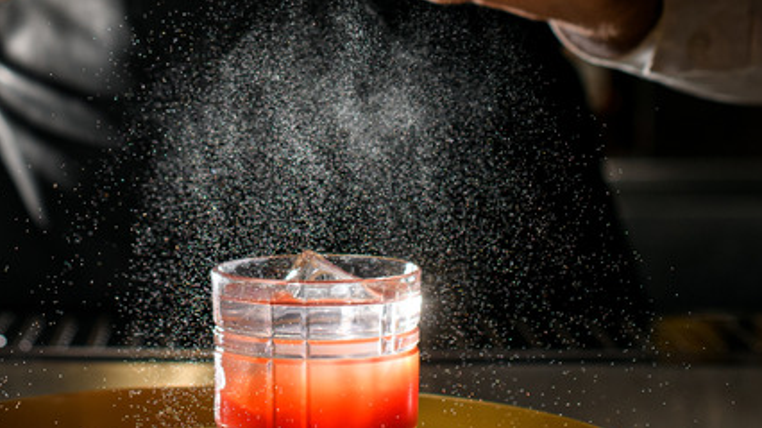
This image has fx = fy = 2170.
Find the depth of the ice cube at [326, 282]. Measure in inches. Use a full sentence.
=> The distance between the lens and the ice cube at [326, 282] is 34.0 inches.
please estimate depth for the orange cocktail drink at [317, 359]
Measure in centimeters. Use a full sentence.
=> Looking through the camera, the orange cocktail drink at [317, 359] is about 86.4 centimeters away.
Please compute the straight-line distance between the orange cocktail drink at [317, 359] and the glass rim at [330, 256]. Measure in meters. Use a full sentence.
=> The direct distance between the orange cocktail drink at [317, 359] and the glass rim at [330, 256] works out to 0.074 meters.
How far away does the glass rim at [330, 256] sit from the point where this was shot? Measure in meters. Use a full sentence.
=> The distance from the camera to the glass rim at [330, 256] is 0.928 meters.
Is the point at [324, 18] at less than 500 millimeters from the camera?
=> Nope.
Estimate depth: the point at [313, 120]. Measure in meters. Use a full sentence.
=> In camera coordinates, the point at [313, 120] has a depth of 0.985 meters.
